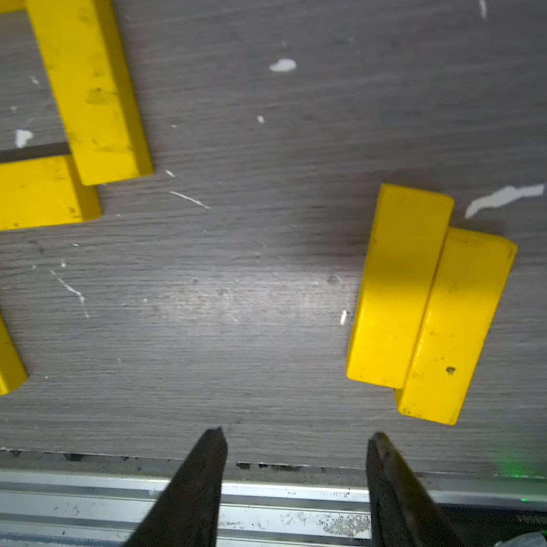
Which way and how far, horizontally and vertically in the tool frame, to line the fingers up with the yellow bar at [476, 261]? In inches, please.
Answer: It's 2.9 in right and 1.0 in up.
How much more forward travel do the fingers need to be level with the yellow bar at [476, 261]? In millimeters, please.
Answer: 64 mm along the approach axis.
